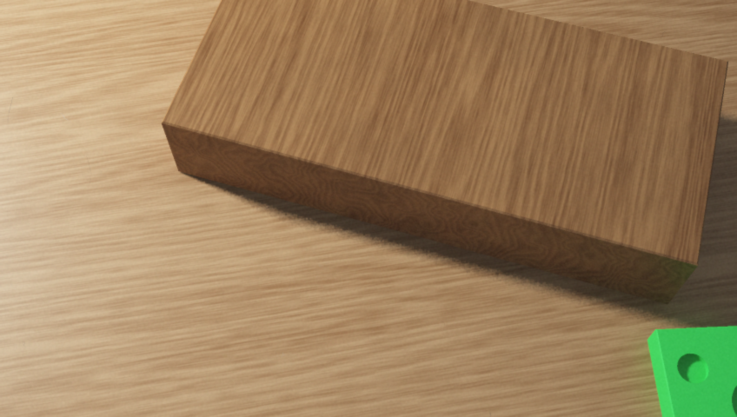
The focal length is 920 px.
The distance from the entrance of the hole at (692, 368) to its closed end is 0.3 cm.
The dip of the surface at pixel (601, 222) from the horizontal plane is 0 degrees.
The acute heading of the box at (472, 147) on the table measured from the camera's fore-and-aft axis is 73 degrees.
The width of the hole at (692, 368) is 1.4 cm.
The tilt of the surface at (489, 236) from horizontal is 90 degrees.
